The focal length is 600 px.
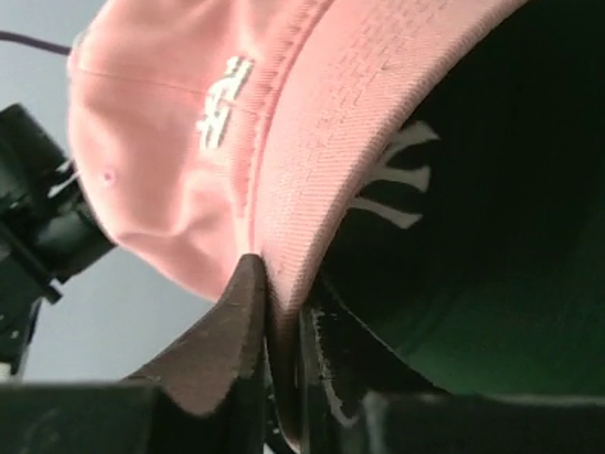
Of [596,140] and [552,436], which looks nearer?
[552,436]

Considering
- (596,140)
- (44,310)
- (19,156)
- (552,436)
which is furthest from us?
(44,310)

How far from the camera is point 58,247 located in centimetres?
41.2

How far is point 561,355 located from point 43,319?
706mm

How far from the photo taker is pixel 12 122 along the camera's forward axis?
0.394 m

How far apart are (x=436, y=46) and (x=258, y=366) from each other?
0.063 meters

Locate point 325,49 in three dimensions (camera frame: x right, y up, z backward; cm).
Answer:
(0.5, 3.8, -12.5)

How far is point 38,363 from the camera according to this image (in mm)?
758

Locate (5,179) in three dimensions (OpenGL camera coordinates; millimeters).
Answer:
(-197, 32, -391)

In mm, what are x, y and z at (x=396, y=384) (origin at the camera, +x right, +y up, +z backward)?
(12, -20, -77)

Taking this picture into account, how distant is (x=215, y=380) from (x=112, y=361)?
0.757 meters

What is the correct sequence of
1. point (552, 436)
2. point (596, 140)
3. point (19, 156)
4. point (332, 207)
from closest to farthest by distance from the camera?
1. point (552, 436)
2. point (332, 207)
3. point (596, 140)
4. point (19, 156)

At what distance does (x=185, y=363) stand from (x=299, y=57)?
0.250 feet

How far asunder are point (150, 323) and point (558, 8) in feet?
2.276

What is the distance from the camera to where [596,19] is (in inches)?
6.60

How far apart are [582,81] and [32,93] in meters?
0.662

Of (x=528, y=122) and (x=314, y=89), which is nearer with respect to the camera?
(x=314, y=89)

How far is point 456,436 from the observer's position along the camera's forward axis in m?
0.033

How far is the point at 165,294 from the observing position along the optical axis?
0.778 meters

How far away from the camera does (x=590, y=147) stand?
0.540 ft

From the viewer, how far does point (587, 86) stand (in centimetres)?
16.6

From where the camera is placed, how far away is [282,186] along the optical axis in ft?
0.404

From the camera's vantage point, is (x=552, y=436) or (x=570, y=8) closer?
(x=552, y=436)
